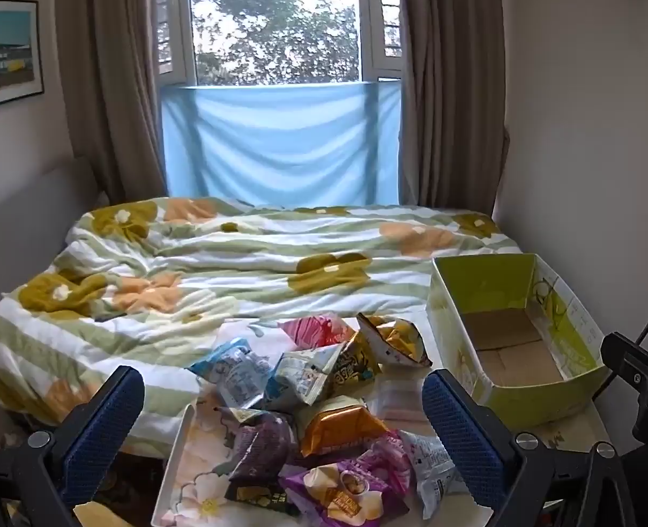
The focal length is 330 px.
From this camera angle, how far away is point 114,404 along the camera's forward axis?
3.22 inches

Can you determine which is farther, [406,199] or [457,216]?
[406,199]

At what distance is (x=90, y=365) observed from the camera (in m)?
0.700

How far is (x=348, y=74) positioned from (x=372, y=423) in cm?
162.0

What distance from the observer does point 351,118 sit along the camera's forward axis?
1.590 meters

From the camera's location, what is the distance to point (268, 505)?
32.0 cm

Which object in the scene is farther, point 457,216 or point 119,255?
point 457,216

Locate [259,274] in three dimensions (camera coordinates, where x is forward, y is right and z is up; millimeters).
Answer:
(1091, -214, -35)

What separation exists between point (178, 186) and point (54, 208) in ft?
2.406

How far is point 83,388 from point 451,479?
0.860 meters

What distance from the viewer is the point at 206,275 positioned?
3.556 ft

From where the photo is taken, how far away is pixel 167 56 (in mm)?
1315

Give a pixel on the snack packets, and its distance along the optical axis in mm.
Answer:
[312,409], 396 mm

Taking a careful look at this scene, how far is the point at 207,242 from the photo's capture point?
118.1cm

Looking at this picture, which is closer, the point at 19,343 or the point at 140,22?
the point at 19,343

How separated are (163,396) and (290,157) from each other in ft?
4.397

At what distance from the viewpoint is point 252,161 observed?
1.665 m

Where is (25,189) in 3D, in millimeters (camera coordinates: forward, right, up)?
(905, -1187, 322)
